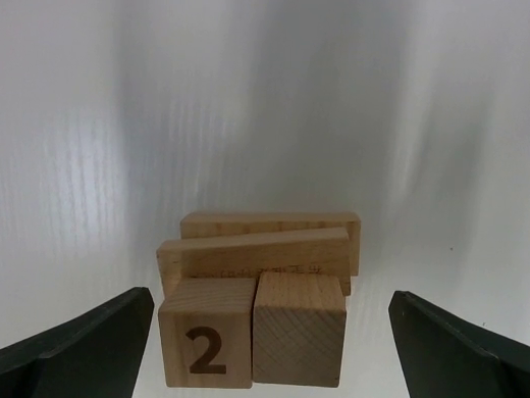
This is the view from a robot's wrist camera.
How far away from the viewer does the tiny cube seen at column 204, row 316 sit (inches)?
5 inches
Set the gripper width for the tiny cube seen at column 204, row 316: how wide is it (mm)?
30 millimeters
